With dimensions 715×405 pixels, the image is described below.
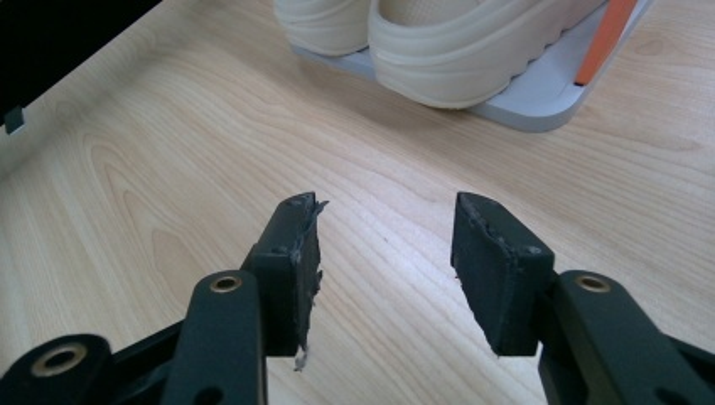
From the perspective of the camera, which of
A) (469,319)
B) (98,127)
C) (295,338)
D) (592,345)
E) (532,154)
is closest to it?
(592,345)

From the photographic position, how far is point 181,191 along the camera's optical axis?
0.886 feet

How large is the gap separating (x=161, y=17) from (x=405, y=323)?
0.466 meters

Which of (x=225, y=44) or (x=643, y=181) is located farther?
(x=225, y=44)

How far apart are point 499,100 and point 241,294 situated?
0.192 meters

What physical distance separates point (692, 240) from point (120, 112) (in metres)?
0.437

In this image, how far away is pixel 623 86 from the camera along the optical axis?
0.205 meters

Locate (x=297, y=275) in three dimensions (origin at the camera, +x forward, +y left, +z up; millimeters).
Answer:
(75, 12, -15)

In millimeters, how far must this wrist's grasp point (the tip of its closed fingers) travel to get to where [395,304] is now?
81

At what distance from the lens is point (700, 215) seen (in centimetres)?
16.1

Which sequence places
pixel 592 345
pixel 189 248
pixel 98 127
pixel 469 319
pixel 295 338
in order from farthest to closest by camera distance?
1. pixel 98 127
2. pixel 189 248
3. pixel 469 319
4. pixel 295 338
5. pixel 592 345

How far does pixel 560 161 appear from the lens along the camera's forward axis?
0.634 feet

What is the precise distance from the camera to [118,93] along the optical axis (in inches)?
14.72

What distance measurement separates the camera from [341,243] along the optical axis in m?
0.207

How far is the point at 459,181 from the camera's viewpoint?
0.205 meters

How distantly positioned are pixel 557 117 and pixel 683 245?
0.083 metres

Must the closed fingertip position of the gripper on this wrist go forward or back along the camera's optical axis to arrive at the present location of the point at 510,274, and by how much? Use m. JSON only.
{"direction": "back", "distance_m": 0.039}

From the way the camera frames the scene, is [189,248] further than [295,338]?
Yes

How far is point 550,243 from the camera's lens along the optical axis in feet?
0.568

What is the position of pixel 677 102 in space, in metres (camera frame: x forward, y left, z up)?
(0.191, -0.169, 0.053)

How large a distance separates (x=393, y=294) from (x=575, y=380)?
0.123 m

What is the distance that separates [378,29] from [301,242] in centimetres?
15.6

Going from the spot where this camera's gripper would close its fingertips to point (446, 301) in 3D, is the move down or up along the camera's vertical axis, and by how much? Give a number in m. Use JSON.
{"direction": "down", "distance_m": 0.038}

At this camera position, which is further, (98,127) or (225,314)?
(98,127)

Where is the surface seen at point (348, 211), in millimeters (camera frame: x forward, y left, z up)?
(217, 4, -5)

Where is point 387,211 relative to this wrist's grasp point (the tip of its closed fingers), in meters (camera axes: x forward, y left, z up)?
(0.097, -0.009, 0.003)

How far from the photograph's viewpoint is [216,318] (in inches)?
2.43
